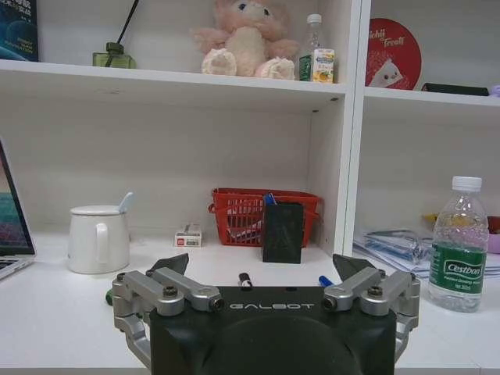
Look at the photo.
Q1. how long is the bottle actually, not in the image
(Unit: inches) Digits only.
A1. 6.8

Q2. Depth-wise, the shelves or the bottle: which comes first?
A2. bottle

